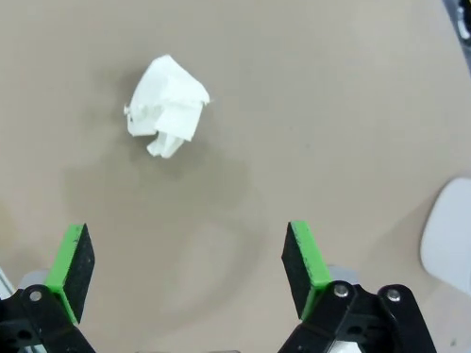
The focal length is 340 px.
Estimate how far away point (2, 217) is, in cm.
27.9
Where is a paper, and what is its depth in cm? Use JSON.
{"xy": [169, 100], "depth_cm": 26.1}
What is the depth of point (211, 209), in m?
0.30
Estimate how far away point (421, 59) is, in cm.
33.3
